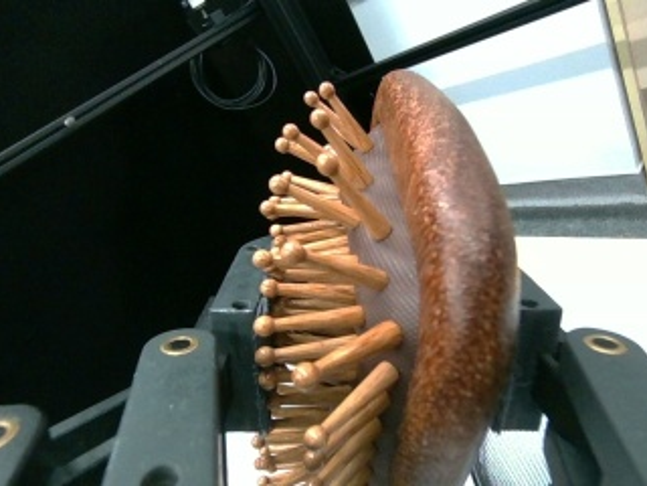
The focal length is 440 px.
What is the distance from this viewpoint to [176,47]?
48.92 inches

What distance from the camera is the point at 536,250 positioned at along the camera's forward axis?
1.562 ft

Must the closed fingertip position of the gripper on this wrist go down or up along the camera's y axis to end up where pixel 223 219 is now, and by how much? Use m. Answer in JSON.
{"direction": "up", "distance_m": 0.081}

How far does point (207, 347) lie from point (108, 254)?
1240 mm

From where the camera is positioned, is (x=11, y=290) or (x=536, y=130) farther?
(x=536, y=130)

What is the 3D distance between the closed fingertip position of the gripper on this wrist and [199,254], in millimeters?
1306

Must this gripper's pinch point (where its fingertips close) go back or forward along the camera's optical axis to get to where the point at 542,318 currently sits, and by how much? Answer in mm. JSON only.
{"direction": "back", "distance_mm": 34}

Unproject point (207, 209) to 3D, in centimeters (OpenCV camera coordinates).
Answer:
(-36.0, -10.4, 136.4)

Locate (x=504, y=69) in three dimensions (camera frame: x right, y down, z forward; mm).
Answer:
(551, -527, 1327)

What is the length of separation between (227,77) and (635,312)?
1304 mm

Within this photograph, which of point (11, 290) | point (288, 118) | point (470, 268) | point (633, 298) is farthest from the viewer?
point (288, 118)

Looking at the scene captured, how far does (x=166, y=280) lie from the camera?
1.29 m

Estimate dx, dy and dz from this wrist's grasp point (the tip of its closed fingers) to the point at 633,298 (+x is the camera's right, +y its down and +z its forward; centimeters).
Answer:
(24.1, 3.8, 23.7)

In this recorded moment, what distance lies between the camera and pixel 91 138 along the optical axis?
1.14m

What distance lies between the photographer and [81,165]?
3.689ft

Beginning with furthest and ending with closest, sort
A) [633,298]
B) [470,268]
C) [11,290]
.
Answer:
[11,290] → [633,298] → [470,268]

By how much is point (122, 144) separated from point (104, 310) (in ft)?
1.48

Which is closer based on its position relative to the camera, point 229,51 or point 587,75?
point 587,75

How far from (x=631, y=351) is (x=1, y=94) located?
127.7cm

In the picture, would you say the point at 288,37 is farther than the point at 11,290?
Yes

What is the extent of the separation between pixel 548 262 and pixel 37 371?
3.887 feet

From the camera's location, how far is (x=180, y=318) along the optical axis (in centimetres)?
133.3

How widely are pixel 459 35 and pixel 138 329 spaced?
1145 mm

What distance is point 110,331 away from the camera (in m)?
1.20

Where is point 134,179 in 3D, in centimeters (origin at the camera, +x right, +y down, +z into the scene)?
(-52.3, -17.6, 121.5)

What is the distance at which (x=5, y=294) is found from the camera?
104.1 centimetres

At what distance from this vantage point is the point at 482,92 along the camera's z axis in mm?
1417
